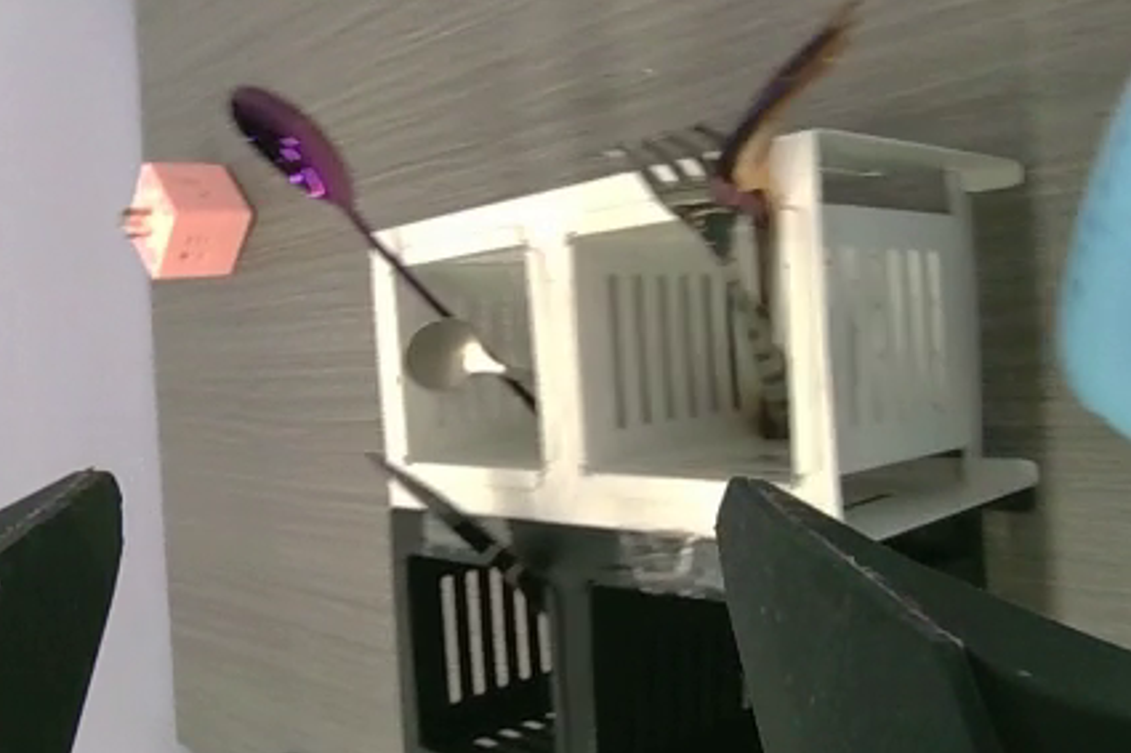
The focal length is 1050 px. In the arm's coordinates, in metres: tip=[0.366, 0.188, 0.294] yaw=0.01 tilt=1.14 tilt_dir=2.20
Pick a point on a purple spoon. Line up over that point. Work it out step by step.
Purple spoon: pixel (278, 129)
Going straight down, the gripper lands at: (1122, 411)
Error right in the image ≈ -0.202 m
Error up in the image ≈ 0.094 m
Image right, in the arm's axes = (cos(yaw), sin(yaw)) = (cos(0.01), sin(0.01)) = (1.000, 0.010)
Image up, in the arm's axes = (-sin(yaw), cos(yaw)) = (-0.010, 1.000)
Move = error right × image right + error up × image up = -0.202 × (1.000, 0.010) + 0.094 × (-0.010, 1.000) = (-0.203, 0.092) m
New position = tip + move = (0.366, 0.188) + (-0.203, 0.092) = (0.163, 0.280) m
Distance to move = √((-0.203)² + 0.092²) = 0.223 m
Lined up already (within 0.02 m)? 0.223 ≥ 0.02, so no
